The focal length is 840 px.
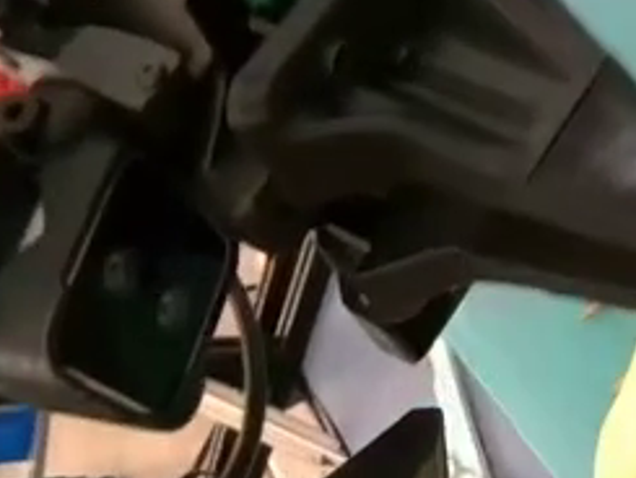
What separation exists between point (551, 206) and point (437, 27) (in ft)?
0.122

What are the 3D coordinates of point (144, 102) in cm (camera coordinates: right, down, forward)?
(-2.8, -2.3, 15.7)

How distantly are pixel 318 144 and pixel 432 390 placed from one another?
40.4 centimetres

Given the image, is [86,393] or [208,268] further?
[208,268]

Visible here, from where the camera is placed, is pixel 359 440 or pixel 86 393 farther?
pixel 359 440

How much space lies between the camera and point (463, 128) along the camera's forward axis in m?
0.135

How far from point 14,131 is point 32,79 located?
0.027m

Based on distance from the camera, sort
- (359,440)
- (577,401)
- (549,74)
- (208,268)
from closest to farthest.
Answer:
1. (549,74)
2. (208,268)
3. (577,401)
4. (359,440)

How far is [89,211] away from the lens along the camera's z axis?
0.522ft

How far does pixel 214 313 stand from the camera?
7.36 inches

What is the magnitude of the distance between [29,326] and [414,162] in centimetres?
7.0

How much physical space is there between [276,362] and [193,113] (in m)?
0.504

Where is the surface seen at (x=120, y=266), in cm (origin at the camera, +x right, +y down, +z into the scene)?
(-3.5, 0.6, 16.9)

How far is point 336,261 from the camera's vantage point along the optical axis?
0.625 feet

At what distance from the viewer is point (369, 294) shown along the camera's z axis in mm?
189

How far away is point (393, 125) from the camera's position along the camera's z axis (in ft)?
0.443

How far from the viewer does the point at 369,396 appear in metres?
0.586

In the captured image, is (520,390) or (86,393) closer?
(86,393)

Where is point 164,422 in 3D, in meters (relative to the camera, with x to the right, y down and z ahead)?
(-0.029, 0.036, 0.173)

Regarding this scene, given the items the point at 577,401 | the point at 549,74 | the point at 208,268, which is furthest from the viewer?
the point at 577,401

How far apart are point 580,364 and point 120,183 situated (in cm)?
30.6

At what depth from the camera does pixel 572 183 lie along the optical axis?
0.128 meters

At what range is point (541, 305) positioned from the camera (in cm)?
43.7
